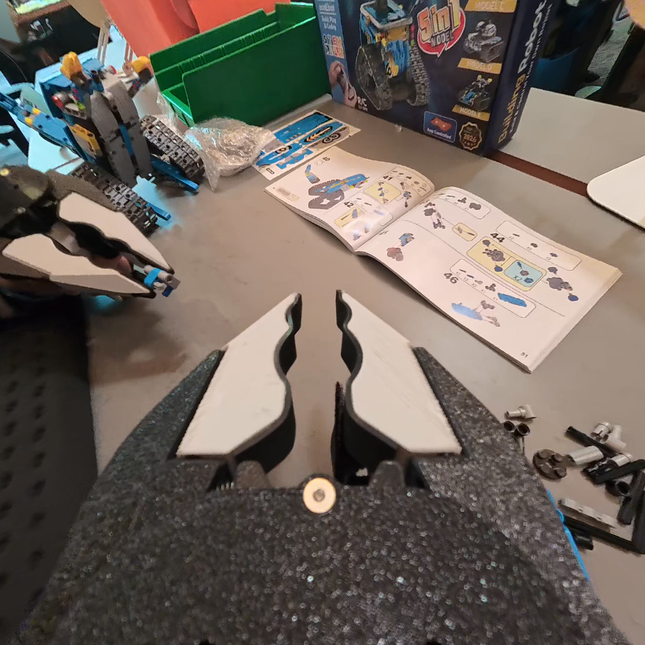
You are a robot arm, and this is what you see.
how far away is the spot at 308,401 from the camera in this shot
It's 21.1 centimeters away.
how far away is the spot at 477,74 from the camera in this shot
It's 28.1 centimeters away.
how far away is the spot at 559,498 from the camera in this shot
It's 15.5 centimeters away.
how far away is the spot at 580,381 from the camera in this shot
It's 18.5 centimeters away.
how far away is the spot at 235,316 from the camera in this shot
It's 26.8 centimeters away.
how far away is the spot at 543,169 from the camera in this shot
It's 30.4 centimeters away.
